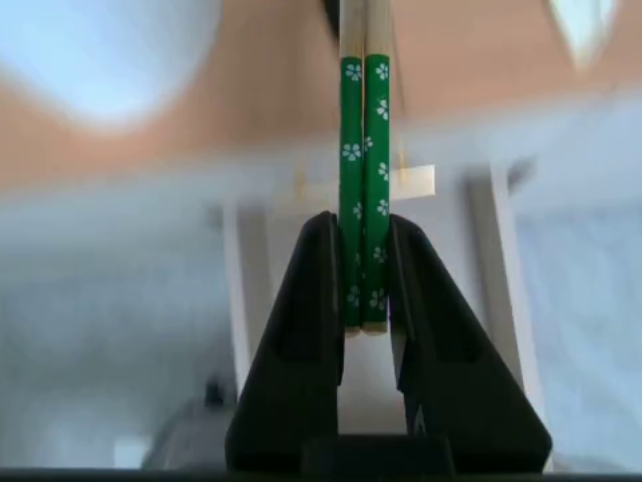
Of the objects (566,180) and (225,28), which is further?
(566,180)

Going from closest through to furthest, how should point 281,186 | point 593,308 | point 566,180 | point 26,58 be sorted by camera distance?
point 26,58
point 281,186
point 566,180
point 593,308

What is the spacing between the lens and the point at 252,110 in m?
0.287

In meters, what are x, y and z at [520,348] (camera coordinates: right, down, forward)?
(0.225, 0.121, 0.487)

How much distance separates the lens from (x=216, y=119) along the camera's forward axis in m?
0.290

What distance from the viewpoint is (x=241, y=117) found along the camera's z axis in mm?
288

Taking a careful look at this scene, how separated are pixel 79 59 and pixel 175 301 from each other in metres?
0.849

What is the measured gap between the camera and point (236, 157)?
0.286m

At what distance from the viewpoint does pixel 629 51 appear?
25.5cm

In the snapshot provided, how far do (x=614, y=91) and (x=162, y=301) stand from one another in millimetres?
1000

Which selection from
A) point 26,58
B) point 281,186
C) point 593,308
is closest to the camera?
point 26,58

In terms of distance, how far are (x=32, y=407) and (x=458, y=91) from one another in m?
1.260

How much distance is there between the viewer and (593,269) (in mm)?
880

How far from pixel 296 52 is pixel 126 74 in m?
0.111

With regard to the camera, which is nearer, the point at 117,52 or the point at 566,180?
the point at 117,52

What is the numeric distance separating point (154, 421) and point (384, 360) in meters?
0.683

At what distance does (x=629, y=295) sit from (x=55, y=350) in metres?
1.318

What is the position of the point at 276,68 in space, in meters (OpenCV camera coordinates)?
(-0.029, -0.113, 0.287)

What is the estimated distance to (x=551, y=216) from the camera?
895 millimetres

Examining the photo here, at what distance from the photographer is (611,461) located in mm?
889

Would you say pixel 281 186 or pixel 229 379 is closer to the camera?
pixel 281 186

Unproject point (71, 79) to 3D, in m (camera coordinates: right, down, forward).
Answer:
(-0.154, -0.100, 0.272)

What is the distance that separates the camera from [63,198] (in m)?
0.309
